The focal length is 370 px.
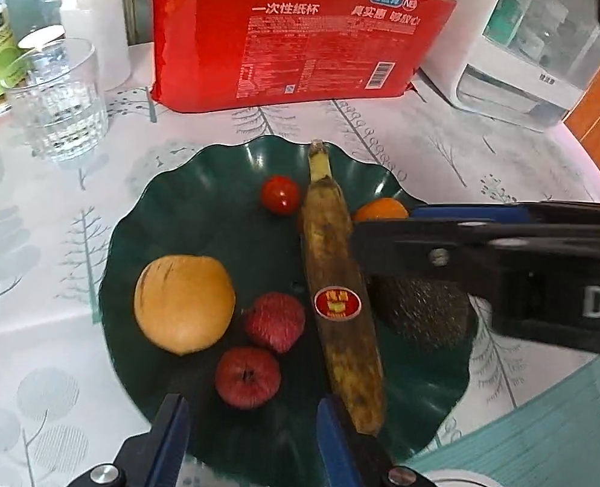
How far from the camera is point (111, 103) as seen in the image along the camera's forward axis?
32.2 centimetres

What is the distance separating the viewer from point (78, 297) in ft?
0.689

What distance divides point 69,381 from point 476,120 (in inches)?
20.45

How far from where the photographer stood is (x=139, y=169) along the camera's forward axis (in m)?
0.279

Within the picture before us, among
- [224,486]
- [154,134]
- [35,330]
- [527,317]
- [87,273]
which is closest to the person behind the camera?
[527,317]

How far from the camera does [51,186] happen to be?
0.835 feet

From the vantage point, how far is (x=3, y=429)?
151 mm

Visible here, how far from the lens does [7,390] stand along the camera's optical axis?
0.165 meters

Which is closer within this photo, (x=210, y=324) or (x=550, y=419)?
(x=210, y=324)

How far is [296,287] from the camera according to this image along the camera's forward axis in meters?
0.241

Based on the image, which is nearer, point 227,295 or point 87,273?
point 227,295

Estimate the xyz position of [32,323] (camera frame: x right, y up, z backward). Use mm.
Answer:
(-174, -46, -192)

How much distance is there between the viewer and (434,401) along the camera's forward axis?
203mm

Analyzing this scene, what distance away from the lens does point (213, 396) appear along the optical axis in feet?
0.612

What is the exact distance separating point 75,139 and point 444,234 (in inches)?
11.68

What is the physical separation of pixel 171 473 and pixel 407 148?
0.352 m

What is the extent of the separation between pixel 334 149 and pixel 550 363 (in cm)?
26.2

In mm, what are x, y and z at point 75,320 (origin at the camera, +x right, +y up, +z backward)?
(-142, -45, -201)

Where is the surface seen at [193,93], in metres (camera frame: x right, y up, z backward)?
(-0.089, 0.137, -0.303)

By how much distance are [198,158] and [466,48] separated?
1.089 ft

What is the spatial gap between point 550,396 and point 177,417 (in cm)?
30.5

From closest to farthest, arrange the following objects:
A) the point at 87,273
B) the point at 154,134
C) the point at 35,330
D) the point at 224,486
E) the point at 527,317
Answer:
the point at 527,317 < the point at 224,486 < the point at 35,330 < the point at 87,273 < the point at 154,134

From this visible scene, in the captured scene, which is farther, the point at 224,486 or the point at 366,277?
the point at 366,277
